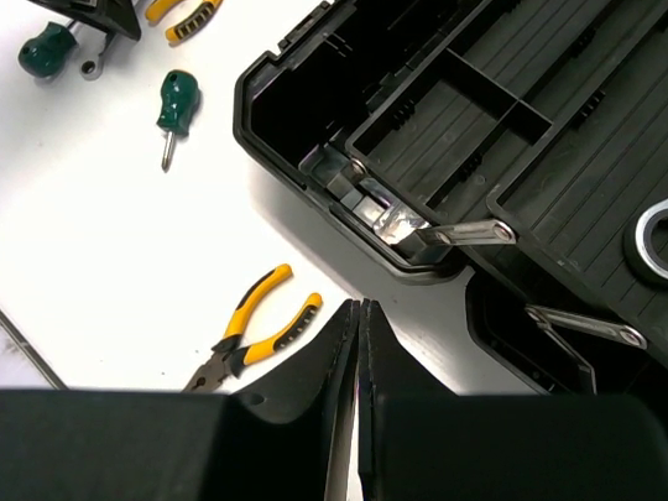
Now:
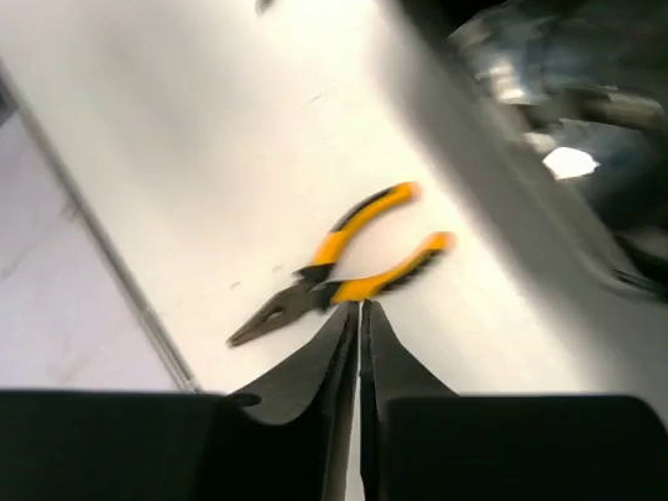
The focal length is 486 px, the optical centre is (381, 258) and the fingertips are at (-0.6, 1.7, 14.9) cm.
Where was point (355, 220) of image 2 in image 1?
[253, 297]
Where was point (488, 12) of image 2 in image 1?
[318, 147]
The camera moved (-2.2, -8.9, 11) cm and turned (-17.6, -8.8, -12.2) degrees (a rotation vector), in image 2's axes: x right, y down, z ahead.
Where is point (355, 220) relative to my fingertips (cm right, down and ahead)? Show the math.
Same point in image 1: (253, 297)
Lens distortion: small
Without the rotation = (253, 297) rotated by (17.6, 8.8, 12.2) degrees = (338, 127)
Shift in y = 127 - 220 = -93 px
Pixels from centre = 127 - 258 = -131 px
Depth = (focal length * move down - pixels from centre * move ahead) / shift = (486 * (-8.9) - (-131) * 11) / (-93) = (-4325.4 - (-1441)) / (-93) = -2884.4 / (-93) = 31.0 cm
Right of the camera = (x - centre x) * depth / focal length = (355 - 381) * 31.0 / 486 = -1.7 cm
Down from the camera = (y - centre y) * depth / focal length = (220 - 258) * 31.0 / 486 = -2.4 cm
Offset = (right, down, depth) - fingertips = (-1.7, -2.4, 31.0) - (-0.6, 1.7, 14.9) = (-1.1, -4.1, 16.1) cm
Between the fingers? no
